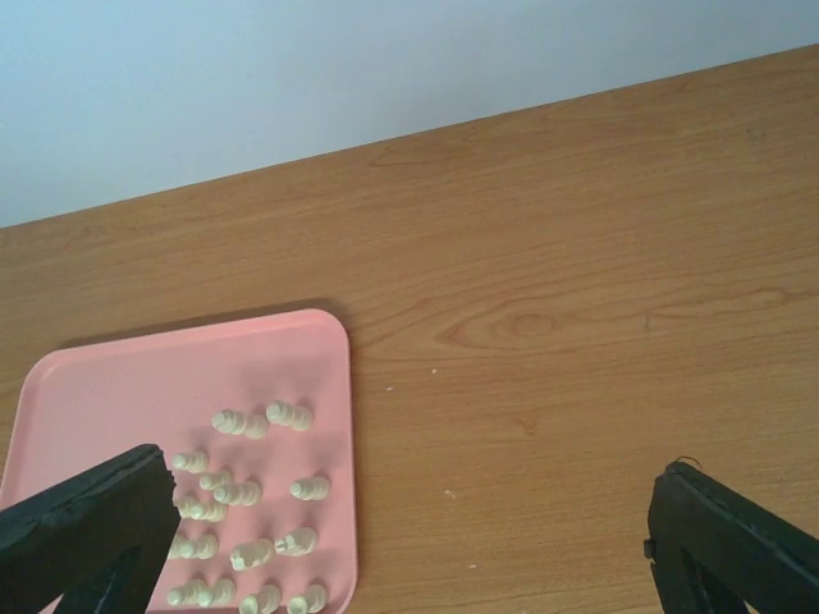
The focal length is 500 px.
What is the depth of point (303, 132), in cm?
43.5
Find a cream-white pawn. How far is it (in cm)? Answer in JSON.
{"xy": [286, 415], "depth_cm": 36.7}
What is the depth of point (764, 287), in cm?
33.2
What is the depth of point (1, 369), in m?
0.467
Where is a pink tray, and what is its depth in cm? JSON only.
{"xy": [95, 402], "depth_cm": 42.7}
